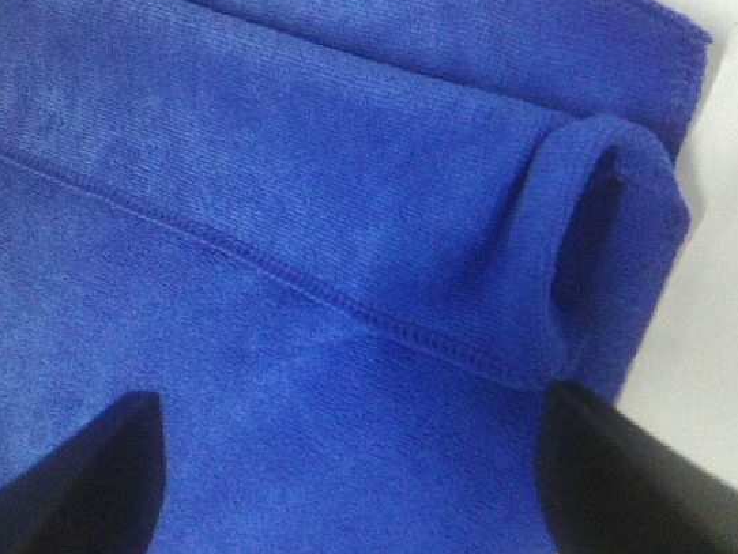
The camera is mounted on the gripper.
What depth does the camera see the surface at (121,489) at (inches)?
~3.9 in.
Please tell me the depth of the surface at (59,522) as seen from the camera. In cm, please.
~8.0 cm.
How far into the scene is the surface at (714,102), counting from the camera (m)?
~0.156 m.
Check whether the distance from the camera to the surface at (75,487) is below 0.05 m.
No.
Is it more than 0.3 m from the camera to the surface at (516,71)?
No.
